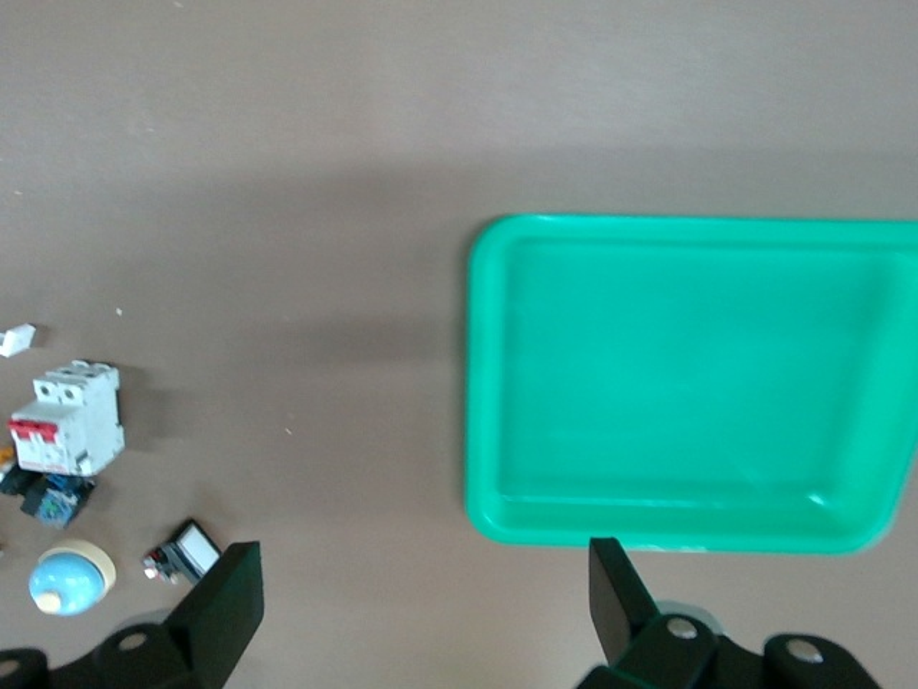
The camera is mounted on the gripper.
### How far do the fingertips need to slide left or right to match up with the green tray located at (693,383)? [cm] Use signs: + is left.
-19.0

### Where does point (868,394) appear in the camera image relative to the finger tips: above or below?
above

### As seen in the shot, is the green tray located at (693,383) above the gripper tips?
yes

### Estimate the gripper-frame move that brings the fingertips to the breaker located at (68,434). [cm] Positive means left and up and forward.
+26.8, -2.9, +22.8

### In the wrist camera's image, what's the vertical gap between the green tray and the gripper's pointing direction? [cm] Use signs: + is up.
+0.1

